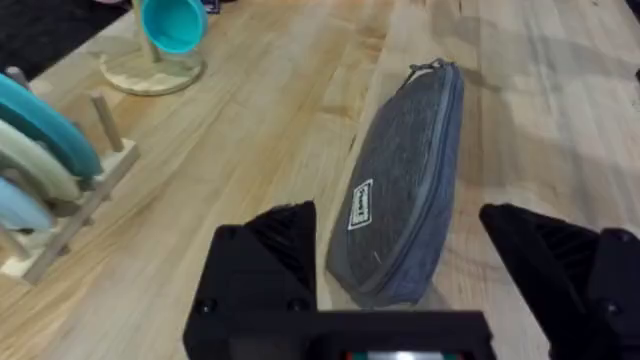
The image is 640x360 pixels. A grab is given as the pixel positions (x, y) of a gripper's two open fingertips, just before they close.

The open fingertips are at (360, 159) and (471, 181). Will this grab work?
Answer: Yes

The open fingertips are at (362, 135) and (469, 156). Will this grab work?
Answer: Yes

